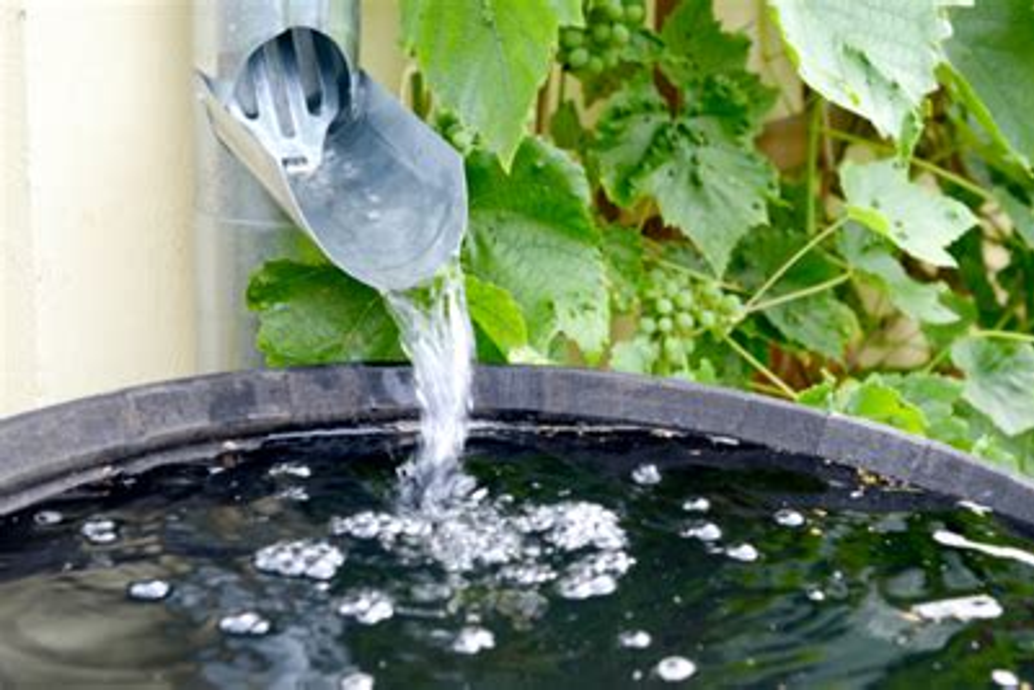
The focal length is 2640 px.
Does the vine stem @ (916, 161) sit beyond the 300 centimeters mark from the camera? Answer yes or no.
no
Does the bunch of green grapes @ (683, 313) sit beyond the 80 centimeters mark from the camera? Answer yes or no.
yes
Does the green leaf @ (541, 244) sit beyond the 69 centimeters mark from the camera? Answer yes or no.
yes
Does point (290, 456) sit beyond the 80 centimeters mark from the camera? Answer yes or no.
yes
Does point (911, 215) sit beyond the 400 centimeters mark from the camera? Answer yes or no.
no
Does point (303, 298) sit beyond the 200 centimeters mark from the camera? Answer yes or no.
no
